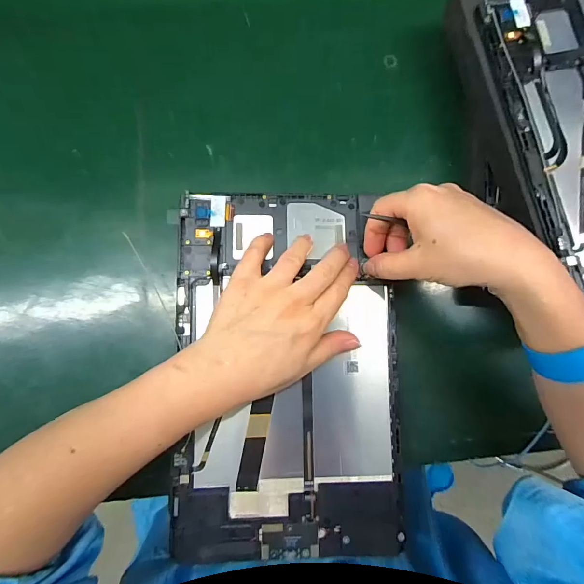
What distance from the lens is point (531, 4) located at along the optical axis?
0.258m

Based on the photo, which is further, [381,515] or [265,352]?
[381,515]

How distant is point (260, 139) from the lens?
0.295m

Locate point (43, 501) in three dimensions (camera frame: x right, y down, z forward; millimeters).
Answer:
(-116, 98, 170)

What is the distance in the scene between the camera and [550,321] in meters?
0.184

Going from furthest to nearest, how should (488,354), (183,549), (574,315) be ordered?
(488,354) → (183,549) → (574,315)

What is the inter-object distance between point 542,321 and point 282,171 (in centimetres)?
20.6

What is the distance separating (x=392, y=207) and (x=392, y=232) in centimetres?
2.9

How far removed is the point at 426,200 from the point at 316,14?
0.222 metres

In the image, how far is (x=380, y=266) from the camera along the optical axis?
9.32 inches

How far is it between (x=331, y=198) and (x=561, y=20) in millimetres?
207

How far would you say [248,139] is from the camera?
295 millimetres

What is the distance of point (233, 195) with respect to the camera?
25.8 cm

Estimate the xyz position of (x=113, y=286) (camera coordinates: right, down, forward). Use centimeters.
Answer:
(-13.3, -0.4, 27.2)

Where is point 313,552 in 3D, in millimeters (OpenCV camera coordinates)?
(14, 165, 230)

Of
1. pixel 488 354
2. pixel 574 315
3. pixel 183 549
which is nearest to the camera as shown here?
pixel 574 315

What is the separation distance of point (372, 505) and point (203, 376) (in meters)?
0.143

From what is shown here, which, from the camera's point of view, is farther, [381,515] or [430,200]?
[381,515]

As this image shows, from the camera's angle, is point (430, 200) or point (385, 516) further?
point (385, 516)

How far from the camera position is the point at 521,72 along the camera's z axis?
0.819 ft

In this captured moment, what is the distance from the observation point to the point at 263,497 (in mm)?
236

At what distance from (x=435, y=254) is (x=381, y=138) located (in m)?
0.142

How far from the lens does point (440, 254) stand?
199 mm
